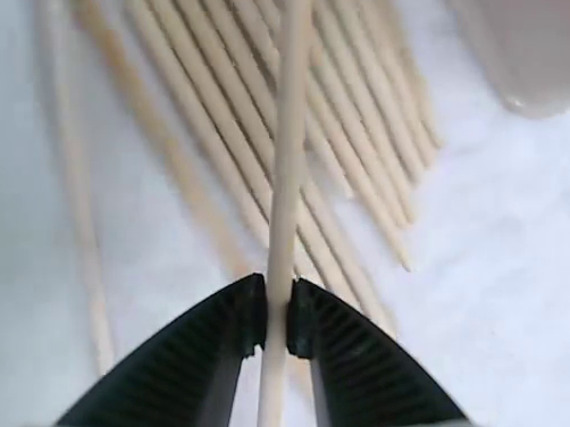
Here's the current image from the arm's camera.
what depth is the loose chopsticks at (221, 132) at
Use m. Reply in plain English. The distance between the lens and the loose chopsticks at (221, 132) is 0.158 m.
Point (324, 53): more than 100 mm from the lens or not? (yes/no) Yes
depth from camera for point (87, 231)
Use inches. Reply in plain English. The distance between the lens and point (87, 231) is 6.2 in.
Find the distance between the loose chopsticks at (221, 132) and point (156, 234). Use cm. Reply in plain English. A string stretched from the loose chopsticks at (221, 132) to point (156, 234) would measure 3.8 cm.
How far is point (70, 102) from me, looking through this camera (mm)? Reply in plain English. From where the picture was taken, point (70, 102) is about 151 mm away.
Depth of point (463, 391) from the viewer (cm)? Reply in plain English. The camera sees point (463, 391) at a depth of 19.2 cm.
